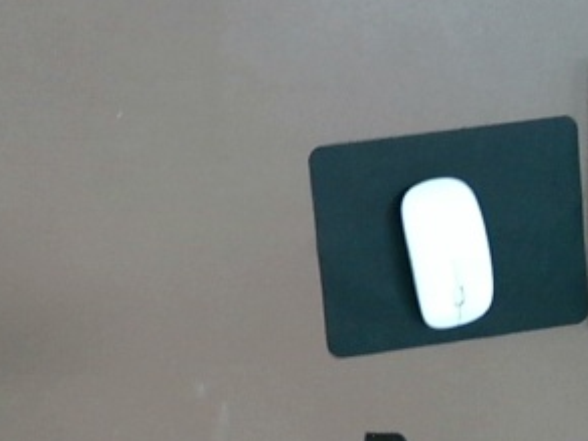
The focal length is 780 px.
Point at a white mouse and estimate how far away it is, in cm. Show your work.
Location: (446, 232)
Edge pixels: (435, 180), (463, 322)
Size in pixels = √((463 - 435)² + (322 - 180)²) = 145 px
True size ≈ 10.8 cm
Distance = focal length · true size / size in pixels = 780 · 10.8 / 145 = 58.1 cm
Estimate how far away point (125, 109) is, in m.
0.56
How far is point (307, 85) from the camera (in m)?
0.57
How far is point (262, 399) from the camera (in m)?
0.59
